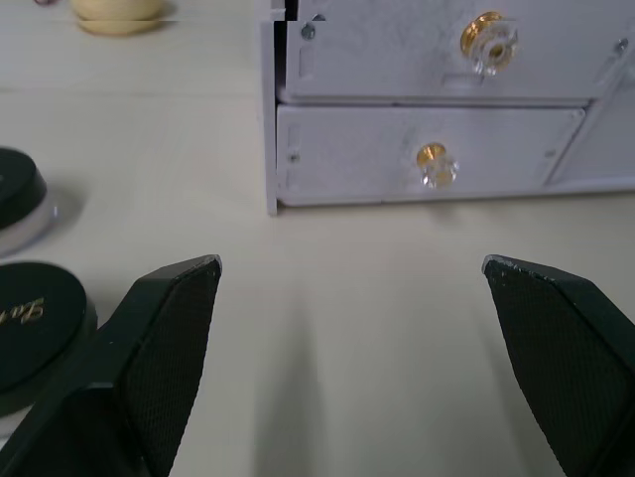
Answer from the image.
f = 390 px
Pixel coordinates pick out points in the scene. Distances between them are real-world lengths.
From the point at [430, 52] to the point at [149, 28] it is 36.2 cm.
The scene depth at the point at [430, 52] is 15.4 cm.
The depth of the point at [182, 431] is 7.3 cm.
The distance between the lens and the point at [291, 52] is 14.8 cm.
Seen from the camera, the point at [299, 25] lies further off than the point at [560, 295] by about 7.1 cm.
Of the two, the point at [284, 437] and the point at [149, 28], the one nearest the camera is the point at [284, 437].
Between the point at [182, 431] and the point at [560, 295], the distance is 7.5 cm.
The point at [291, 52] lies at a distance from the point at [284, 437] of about 13.7 cm.
